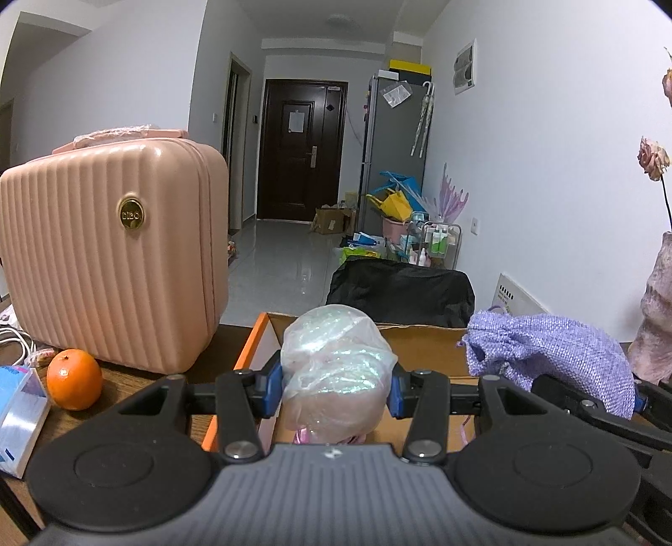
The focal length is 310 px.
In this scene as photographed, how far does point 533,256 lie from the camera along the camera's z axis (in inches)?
41.01

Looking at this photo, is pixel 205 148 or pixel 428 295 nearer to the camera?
pixel 205 148

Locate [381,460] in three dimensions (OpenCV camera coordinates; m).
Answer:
(0.010, 0.037, 0.056)

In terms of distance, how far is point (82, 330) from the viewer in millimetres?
254

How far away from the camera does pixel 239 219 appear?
143.12 inches

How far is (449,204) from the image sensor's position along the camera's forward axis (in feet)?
6.472

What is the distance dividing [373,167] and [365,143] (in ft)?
0.792

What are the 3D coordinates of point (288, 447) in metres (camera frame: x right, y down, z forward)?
(-0.010, 0.036, 0.060)

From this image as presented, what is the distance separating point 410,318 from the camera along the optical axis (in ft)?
3.384

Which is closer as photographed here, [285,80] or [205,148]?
[205,148]

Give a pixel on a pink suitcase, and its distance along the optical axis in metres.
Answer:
[109,256], 0.225 metres

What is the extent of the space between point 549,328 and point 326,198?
14.743ft

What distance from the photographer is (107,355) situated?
0.266 metres

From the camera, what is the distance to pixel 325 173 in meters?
4.319

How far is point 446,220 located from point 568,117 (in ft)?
4.164

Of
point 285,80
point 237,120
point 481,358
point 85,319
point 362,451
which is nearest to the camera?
point 362,451

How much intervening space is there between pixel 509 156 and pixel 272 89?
377.1cm

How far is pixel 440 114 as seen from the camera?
218.4cm

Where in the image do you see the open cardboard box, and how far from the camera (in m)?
(424, 336), 0.315 m

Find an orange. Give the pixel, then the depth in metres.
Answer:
(74, 379), 0.202 metres
